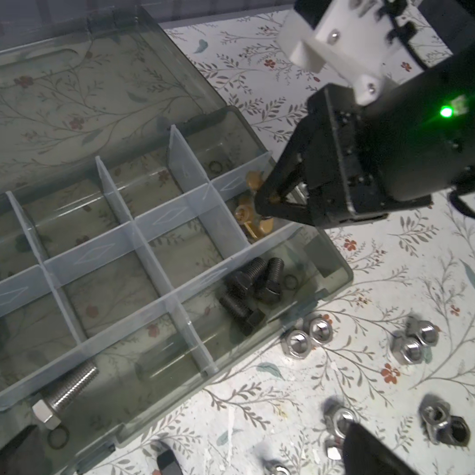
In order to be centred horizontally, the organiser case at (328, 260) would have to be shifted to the left.
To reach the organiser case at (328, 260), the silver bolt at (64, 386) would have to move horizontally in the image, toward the right.
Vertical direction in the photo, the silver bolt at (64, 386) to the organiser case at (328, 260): up.
